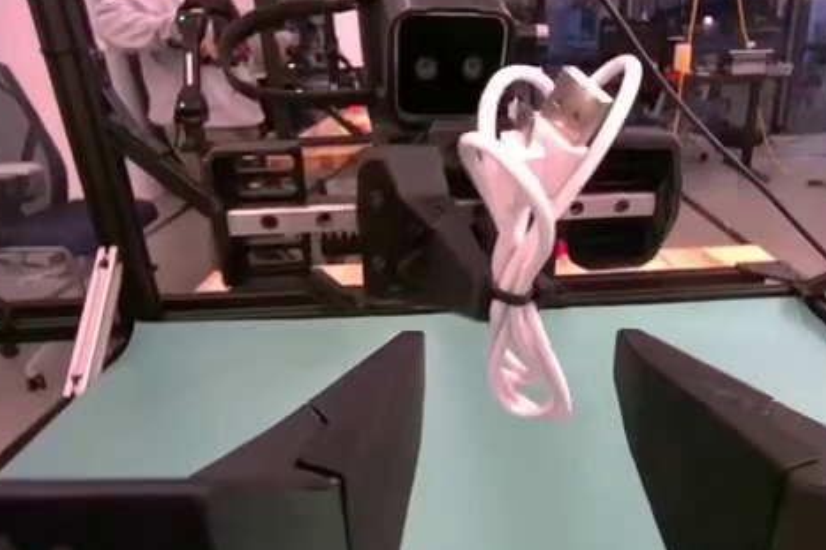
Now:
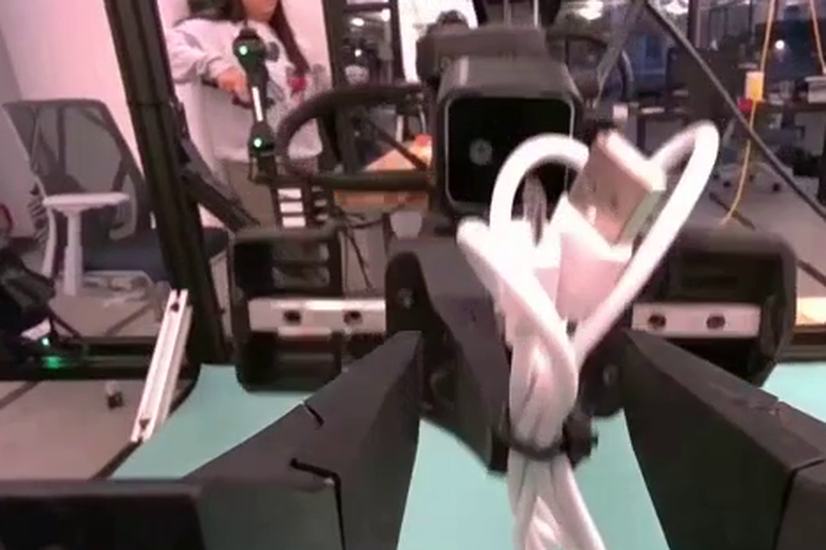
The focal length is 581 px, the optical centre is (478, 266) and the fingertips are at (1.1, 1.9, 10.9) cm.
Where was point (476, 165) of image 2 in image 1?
[422, 80]
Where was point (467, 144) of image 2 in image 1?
[414, 61]
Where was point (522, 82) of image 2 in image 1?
[461, 3]
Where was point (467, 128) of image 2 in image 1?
[414, 46]
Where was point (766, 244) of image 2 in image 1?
[663, 141]
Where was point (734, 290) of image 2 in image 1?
[636, 181]
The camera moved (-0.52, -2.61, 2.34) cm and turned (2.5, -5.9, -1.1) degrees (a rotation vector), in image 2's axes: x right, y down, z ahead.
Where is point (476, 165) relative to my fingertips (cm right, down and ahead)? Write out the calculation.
Match in image 1: (422, 80)
Lens distortion: small
Corrected for the turn = (422, 80) rotated by (-2.5, 5.9, 1.1) degrees = (486, 108)
Parallax in y = 108 - 165 = -57 px
Pixels from centre = 108 - 266 = -158 px
Depth = (focal length · move down - pixels from centre · move ahead) / parallax = (581 · (-2.61) - (-158) · 2.34) / (-57) = (-1516.41 - (-369.72)) / (-57) = -1146.69 / (-57) = 20.1 cm
Right of the camera = (x - centre x) · depth / focal length = (476 - 478) · 20.1 / 581 = -0.1 cm
Down from the camera = (y - centre y) · depth / focal length = (165 - 266) · 20.1 / 581 = -3.5 cm
From the fingertips = (right, down, depth) - fingertips = (-0.1, -3.5, 20.1) - (1.1, 1.9, 10.9) = (-1.2, -5.4, 9.2) cm
Between the fingers? no
